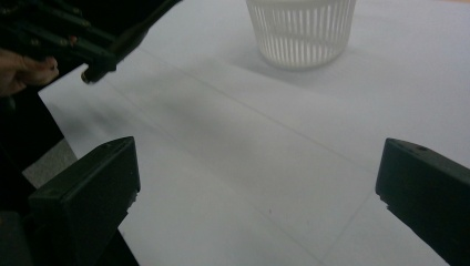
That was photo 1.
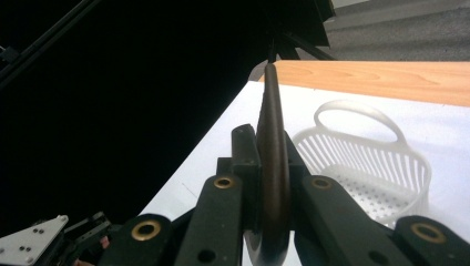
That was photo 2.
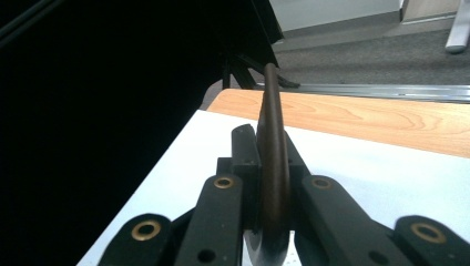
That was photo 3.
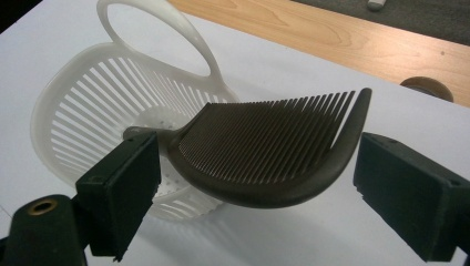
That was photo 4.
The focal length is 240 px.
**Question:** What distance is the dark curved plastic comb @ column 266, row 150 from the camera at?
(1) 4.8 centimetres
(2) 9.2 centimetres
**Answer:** (2)

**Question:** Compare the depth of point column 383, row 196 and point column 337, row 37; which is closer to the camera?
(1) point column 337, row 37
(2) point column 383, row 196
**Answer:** (2)

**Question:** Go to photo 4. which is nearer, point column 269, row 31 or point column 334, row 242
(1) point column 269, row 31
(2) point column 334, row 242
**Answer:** (2)

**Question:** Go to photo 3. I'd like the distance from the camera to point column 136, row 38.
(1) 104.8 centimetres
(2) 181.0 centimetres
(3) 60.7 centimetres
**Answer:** (1)

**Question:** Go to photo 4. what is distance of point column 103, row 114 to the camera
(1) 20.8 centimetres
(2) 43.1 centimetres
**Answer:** (1)

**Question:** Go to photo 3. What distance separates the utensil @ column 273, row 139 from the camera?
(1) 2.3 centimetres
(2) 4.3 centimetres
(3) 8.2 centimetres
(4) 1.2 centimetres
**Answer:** (3)

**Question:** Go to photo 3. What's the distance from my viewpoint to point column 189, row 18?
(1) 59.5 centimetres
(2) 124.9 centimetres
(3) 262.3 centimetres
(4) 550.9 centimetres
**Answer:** (2)

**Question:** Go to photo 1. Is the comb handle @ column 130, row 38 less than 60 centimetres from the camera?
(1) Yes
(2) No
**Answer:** (1)

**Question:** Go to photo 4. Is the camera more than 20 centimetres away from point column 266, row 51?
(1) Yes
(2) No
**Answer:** (1)

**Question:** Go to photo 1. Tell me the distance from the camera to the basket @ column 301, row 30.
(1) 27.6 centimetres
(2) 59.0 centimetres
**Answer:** (1)

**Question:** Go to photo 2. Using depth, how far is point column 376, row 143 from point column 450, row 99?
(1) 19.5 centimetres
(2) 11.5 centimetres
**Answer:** (1)

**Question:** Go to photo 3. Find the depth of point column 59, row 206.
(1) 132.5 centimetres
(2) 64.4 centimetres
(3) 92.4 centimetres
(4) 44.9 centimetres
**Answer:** (3)

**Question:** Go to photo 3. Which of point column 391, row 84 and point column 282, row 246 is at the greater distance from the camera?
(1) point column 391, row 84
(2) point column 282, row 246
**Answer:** (1)

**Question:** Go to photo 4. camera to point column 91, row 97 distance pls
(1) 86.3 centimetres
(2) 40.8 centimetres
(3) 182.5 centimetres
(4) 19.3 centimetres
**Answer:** (4)

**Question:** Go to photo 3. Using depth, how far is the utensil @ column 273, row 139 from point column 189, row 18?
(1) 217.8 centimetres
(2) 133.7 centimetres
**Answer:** (2)

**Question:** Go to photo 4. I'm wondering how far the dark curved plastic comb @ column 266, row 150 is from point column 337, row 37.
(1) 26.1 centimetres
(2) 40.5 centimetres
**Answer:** (1)

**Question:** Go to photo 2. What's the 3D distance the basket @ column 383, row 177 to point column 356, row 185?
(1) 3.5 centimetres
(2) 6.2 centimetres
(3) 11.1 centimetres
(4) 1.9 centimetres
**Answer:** (1)

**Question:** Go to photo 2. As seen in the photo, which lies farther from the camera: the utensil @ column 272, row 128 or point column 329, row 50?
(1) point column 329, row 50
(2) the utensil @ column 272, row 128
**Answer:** (1)

